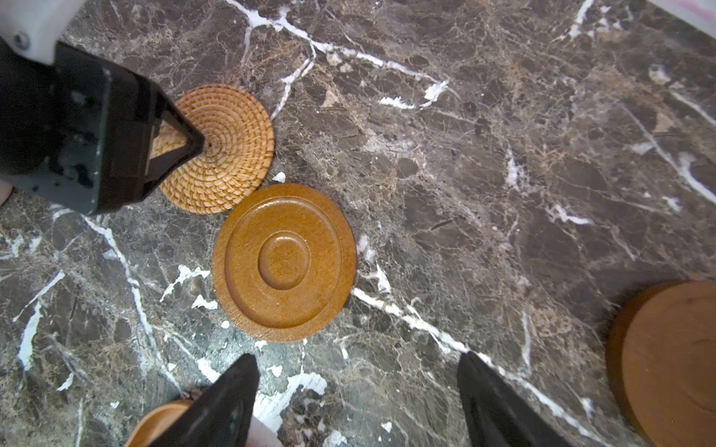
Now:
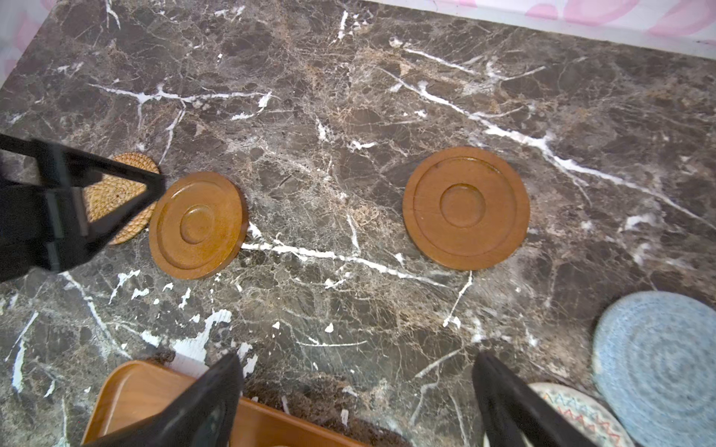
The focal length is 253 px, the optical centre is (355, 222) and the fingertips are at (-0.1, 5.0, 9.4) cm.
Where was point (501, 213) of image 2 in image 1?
out of view
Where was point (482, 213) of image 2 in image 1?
out of view
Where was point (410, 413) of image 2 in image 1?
out of view
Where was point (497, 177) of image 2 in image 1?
out of view
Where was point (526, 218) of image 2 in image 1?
out of view
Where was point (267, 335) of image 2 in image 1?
[371, 435]
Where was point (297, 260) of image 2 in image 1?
[436, 349]
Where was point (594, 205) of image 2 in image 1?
out of view
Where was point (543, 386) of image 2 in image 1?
out of view
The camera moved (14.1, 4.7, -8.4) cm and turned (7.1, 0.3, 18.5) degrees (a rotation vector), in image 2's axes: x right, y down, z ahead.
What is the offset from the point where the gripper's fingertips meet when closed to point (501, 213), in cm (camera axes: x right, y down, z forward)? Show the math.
Match in image 1: out of view, so can't triangulate
Depth by eye ≈ 22.5 cm
Right of the camera = (x − centre x) × depth ÷ focal length = (501 − 355) × 22.5 ÷ 253 = 13.0 cm
Down from the camera = (y − centre y) × depth ÷ focal length = (213 − 222) × 22.5 ÷ 253 = -0.8 cm
From the fingertips = (right, down, depth) − fingertips = (13.0, -0.8, 22.5) − (-0.1, 5.0, 9.4) = (13.1, -5.8, 13.1) cm
Between the fingers? no
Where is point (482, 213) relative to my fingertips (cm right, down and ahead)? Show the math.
Match in image 1: out of view, so can't triangulate
Depth by eye ≈ 22.9 cm
Right of the camera = (x − centre x) × depth ÷ focal length = (482 − 355) × 22.9 ÷ 253 = 11.5 cm
Down from the camera = (y − centre y) × depth ÷ focal length = (213 − 222) × 22.9 ÷ 253 = -0.8 cm
From the fingertips = (right, down, depth) − fingertips = (11.5, -0.8, 22.9) − (-0.1, 5.0, 9.4) = (11.6, -5.8, 13.5) cm
Between the fingers? no
